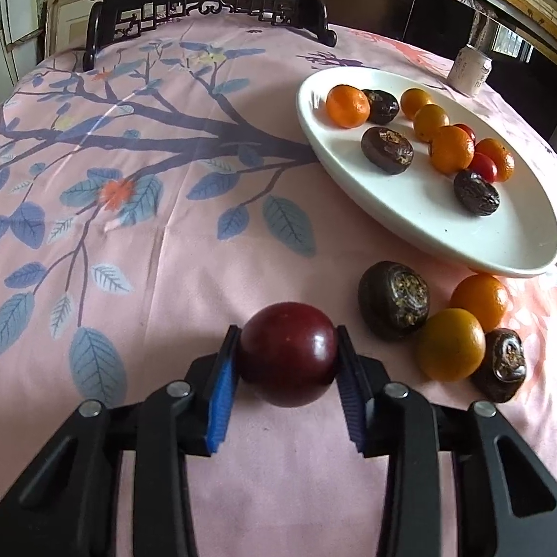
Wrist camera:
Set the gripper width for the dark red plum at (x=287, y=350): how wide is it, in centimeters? 3.6 cm.
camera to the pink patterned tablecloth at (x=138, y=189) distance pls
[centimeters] 17.2 cm.
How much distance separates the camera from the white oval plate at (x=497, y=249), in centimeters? 18.9 cm.
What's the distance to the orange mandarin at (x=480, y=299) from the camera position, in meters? 0.135 m.
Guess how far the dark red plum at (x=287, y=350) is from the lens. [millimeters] 95 mm.
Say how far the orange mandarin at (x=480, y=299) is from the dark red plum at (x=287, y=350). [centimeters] 11.0 cm.
